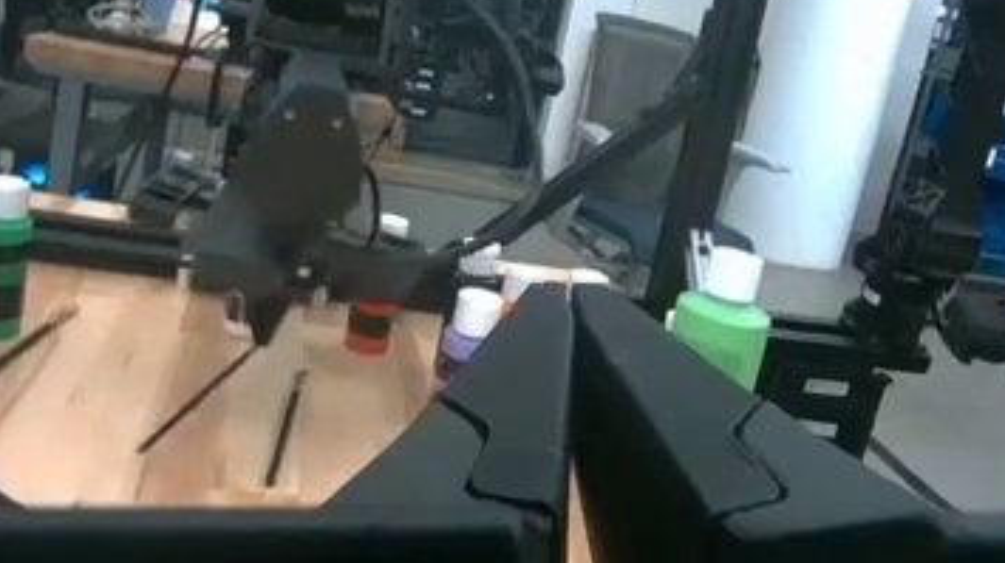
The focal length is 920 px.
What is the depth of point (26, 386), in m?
0.525
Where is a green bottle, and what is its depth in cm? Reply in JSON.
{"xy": [1, 190], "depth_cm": 55.9}
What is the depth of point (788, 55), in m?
4.671
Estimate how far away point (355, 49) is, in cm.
50.2
